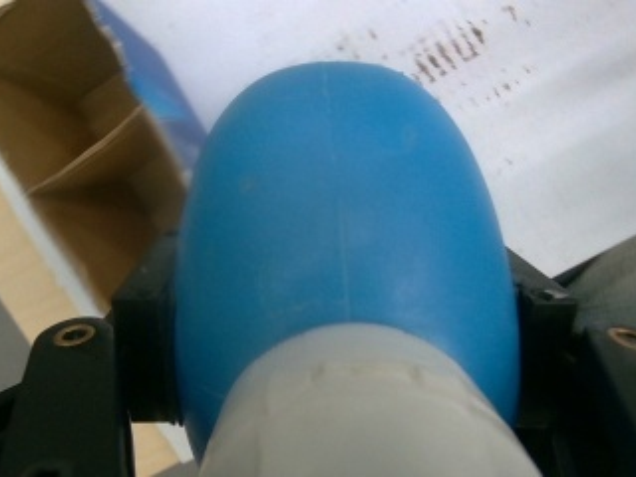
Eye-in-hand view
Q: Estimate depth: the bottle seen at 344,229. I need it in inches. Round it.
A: 3 inches.
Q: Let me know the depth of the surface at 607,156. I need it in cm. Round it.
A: 43 centimeters.
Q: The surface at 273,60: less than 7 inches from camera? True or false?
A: False.
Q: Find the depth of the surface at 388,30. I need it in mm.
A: 406 millimeters.
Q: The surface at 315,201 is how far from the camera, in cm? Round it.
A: 7 centimeters.
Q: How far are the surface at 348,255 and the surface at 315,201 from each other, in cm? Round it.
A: 1 centimeter.
